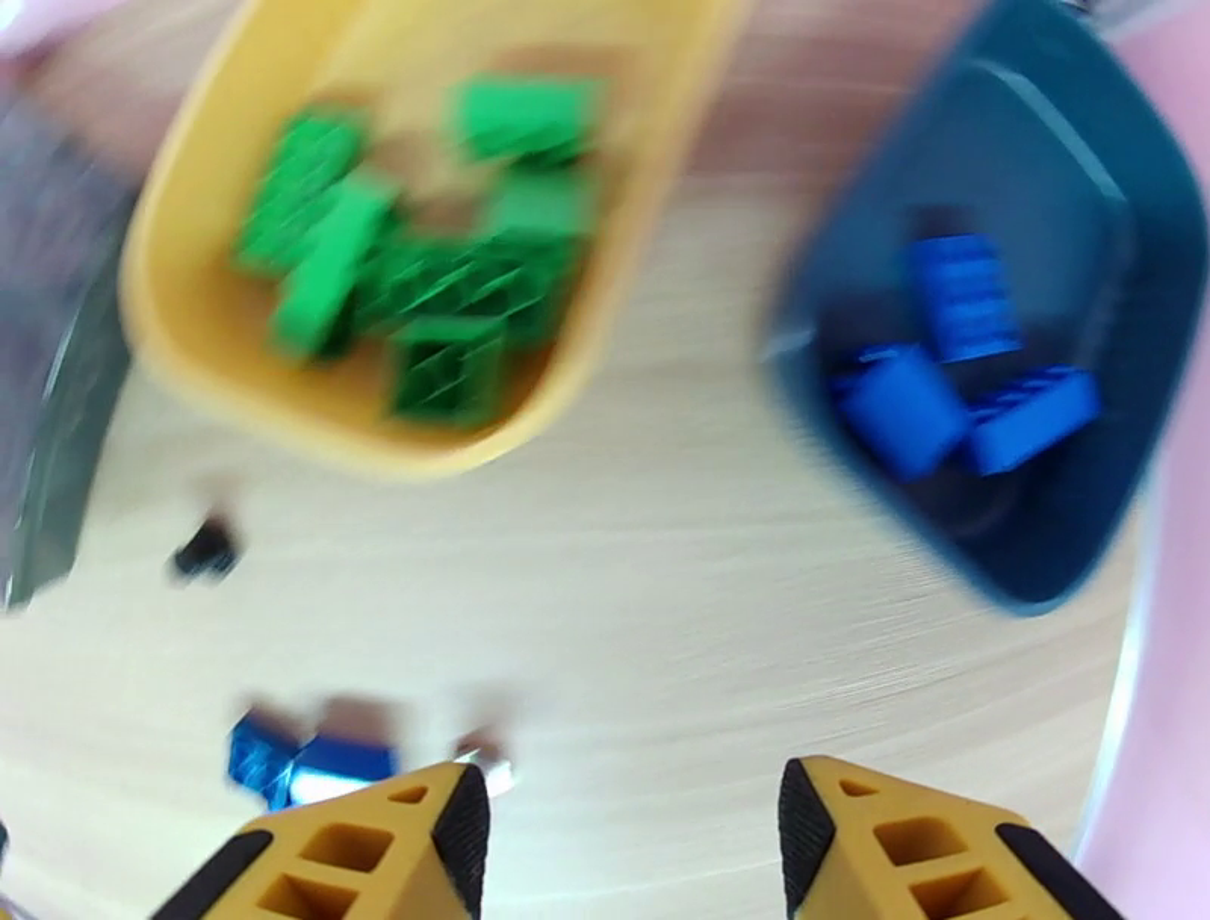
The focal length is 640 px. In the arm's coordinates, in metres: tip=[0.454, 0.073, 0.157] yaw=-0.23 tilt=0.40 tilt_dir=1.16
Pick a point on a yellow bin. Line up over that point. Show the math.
Yellow bin: pixel (392, 55)
Spot straight below the gripper: (602, 575)
Gap right in the picture ≈ -0.085 m
Gap up in the picture ≈ 0.212 m
Picture right, in the arm's axes = (cos(yaw), sin(yaw)) = (cos(-0.23), sin(-0.23)) = (0.974, -0.228)
Picture up, in the arm's axes = (-sin(yaw), cos(yaw)) = (0.228, 0.974)
Move = gap right × picture right + gap up × picture up = -0.085 × (0.974, -0.228) + 0.212 × (0.228, 0.974) = (-0.034, 0.226) m
Target = tip + move = (0.454, 0.073) + (-0.034, 0.226) = (0.420, 0.299) m
Distance to move = √((-0.034)² + 0.226²) = 0.229 m
Already lined up (within 0.02 m)? 0.229 ≥ 0.02, so no
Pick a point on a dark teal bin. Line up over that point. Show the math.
Dark teal bin: pixel (1030, 146)
Spot straight below the gripper: (602, 575)
Gap right in the picture ≈ 0.206 m
Gap up in the picture ≈ 0.194 m
Picture right, in the arm's axes = (cos(yaw), sin(yaw)) = (cos(-0.23), sin(-0.23)) = (0.974, -0.228)
Picture up, in the arm's axes = (-sin(yaw), cos(yaw)) = (0.228, 0.974)
Move = gap right × picture right + gap up × picture up = 0.206 × (0.974, -0.228) + 0.194 × (0.228, 0.974) = (0.245, 0.142) m
Target = tip + move = (0.454, 0.073) + (0.245, 0.142) = (0.699, 0.215) m
Distance to move = √(0.245² + 0.142²) = 0.283 m
Already lined up (within 0.02 m)? 0.283 ≥ 0.02, so no
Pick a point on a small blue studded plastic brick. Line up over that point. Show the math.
Small blue studded plastic brick: pixel (959, 273)
Spot straight below the gripper: (602, 575)
Gap right in the picture ≈ 0.138 m
Gap up in the picture ≈ 0.116 m
Picture right, in the arm's axes = (cos(yaw), sin(yaw)) = (cos(-0.23), sin(-0.23)) = (0.974, -0.228)
Picture up, in the arm's axes = (-sin(yaw), cos(yaw)) = (0.228, 0.974)
Move = gap right × picture right + gap up × picture up = 0.138 × (0.974, -0.228) + 0.116 × (0.228, 0.974) = (0.161, 0.082) m
Target = tip + move = (0.454, 0.073) + (0.161, 0.082) = (0.615, 0.155) m
Distance to move = √(0.161² + 0.082²) = 0.181 m
Already lined up (within 0.02 m)? 0.181 ≥ 0.02, so no
